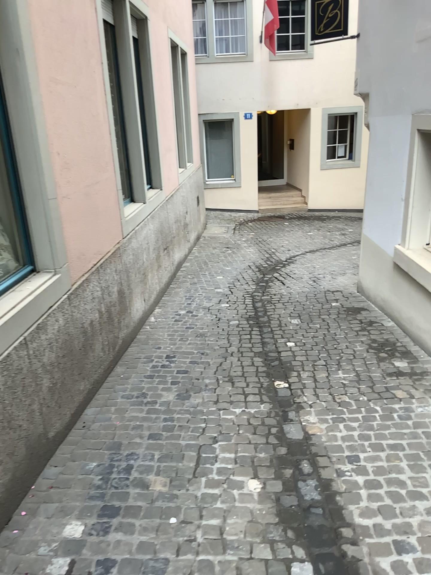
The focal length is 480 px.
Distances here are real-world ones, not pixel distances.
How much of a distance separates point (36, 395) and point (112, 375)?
1.24 metres

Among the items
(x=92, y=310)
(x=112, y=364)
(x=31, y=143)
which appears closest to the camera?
(x=31, y=143)

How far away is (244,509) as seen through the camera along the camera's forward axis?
2.31 m

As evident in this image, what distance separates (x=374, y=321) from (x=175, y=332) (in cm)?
201

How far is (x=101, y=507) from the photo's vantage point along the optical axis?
7.64ft

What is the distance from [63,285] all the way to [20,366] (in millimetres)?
680

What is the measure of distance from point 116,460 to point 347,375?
6.12ft

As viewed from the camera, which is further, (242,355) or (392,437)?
(242,355)

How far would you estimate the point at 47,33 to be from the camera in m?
3.00

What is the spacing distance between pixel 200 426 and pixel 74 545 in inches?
43.6

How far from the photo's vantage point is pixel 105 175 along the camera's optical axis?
12.5ft

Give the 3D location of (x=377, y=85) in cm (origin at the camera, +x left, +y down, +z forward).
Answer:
(-148, -178, 436)

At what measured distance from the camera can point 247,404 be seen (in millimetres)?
3316

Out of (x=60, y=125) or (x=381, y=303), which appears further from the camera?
(x=381, y=303)

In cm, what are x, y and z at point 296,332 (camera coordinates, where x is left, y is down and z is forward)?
(-79, 49, 460)

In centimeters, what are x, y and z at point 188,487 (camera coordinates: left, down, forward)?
(13, 107, 248)

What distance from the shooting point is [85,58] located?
3.42 m

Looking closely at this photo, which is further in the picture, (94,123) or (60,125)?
(94,123)

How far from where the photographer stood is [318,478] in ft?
8.23

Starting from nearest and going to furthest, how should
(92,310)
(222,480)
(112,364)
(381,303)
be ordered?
1. (222,480)
2. (92,310)
3. (112,364)
4. (381,303)

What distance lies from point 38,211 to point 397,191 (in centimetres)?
325

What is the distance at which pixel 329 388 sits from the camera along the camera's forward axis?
3463 mm

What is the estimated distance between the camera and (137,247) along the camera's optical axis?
4852 millimetres
